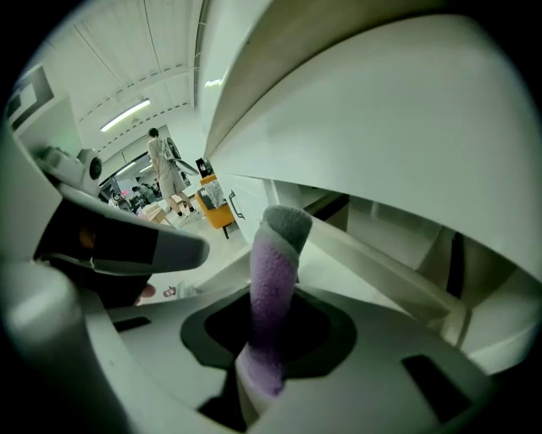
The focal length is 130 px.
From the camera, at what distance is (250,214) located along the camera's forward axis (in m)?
0.381

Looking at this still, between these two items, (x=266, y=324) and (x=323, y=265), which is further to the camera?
(x=323, y=265)

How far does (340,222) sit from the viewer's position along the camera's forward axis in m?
0.341

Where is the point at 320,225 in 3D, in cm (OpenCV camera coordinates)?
(7.1, 1.0, 18.1)

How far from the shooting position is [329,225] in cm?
17.1

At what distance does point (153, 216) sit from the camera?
1.303 meters

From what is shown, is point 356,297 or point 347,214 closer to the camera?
point 356,297

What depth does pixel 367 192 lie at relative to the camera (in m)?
0.065

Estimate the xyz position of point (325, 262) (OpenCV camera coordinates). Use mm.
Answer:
(85, 70, 188)

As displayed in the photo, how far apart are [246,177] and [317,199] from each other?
15.7 cm

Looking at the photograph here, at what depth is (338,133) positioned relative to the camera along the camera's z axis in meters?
0.061

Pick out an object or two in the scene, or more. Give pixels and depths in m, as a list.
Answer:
- purple sock (273, 280): 0.074 m

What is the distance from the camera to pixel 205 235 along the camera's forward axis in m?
1.485

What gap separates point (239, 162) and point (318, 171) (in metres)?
0.195

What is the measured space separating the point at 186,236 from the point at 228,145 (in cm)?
24.7

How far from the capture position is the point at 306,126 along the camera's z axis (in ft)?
0.252

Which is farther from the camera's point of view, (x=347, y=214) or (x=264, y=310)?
(x=347, y=214)

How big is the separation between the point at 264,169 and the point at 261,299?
149mm
